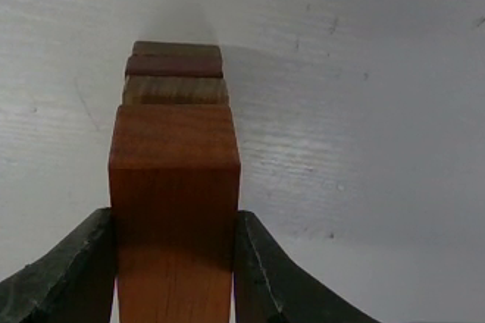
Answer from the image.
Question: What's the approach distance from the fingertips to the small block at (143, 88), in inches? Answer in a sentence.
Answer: Along the gripper's pointing direction, the small block at (143, 88) lies ahead of the fingertips by 1.4 in.

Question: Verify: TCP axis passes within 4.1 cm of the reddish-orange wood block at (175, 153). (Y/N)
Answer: Y

